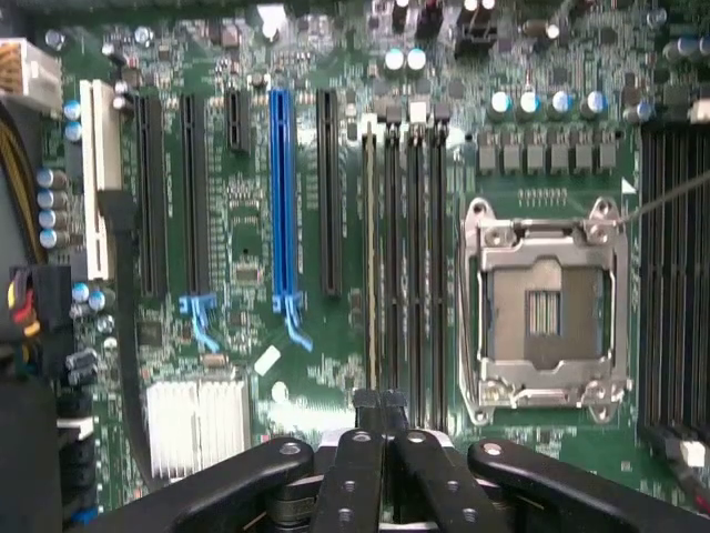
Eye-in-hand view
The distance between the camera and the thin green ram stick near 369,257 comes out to 19.9 cm.
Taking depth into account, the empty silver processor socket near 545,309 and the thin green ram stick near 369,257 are 8.2 cm apart.
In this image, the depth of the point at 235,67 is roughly 19.8 cm.
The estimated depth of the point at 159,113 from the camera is 19.8 cm.
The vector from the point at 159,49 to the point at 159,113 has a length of 3.0 cm.
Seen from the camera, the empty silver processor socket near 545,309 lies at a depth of 19.6 cm.
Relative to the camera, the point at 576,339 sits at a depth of 19.6 cm.
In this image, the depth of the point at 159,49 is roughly 19.9 cm.
